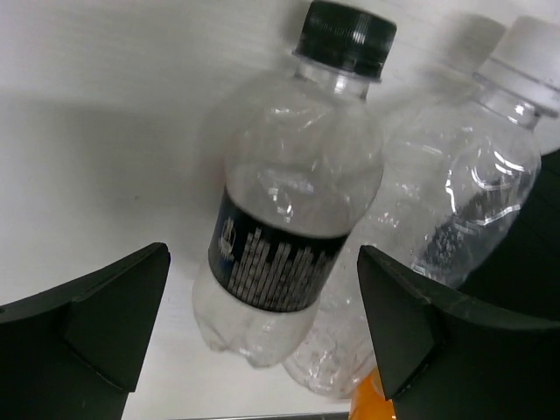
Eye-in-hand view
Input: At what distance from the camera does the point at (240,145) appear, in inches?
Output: 5.1 in
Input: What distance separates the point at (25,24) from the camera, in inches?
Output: 4.6 in
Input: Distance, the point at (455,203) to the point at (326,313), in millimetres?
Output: 89 mm
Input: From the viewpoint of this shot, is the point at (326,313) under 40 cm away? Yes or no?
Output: yes
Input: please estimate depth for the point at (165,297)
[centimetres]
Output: 22.5 cm
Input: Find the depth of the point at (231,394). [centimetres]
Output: 33.9 cm
